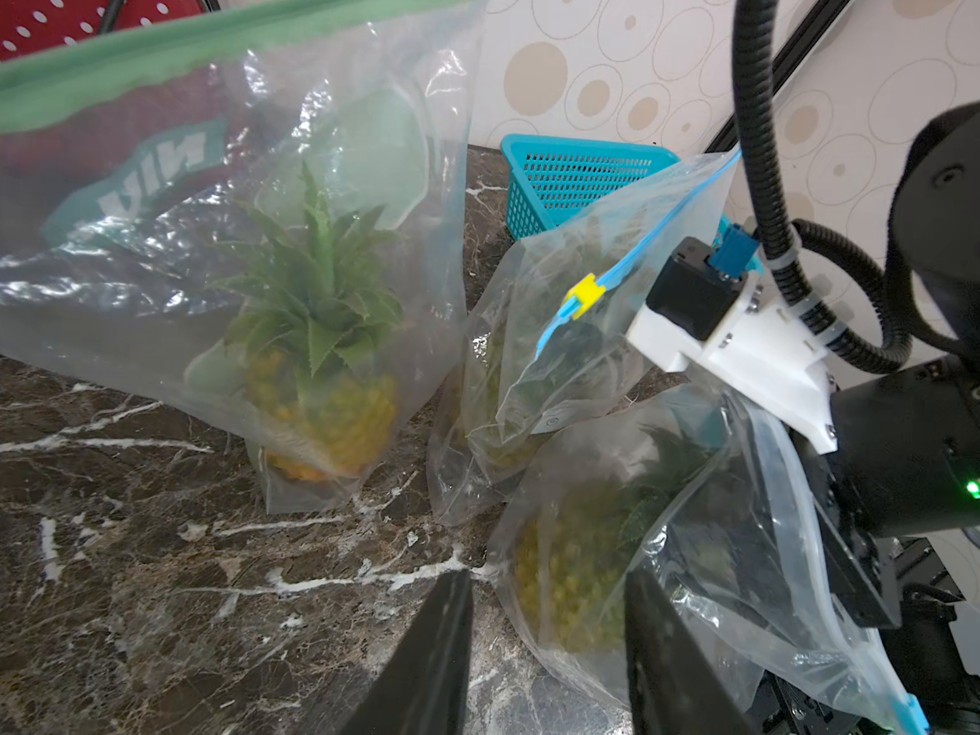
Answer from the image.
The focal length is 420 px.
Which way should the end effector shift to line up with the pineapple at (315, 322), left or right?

left

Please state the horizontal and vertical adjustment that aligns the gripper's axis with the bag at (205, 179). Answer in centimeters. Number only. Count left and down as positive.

11.3, -7.3

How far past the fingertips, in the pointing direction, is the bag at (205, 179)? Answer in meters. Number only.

0.089

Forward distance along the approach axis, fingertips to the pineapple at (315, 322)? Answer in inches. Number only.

5.2

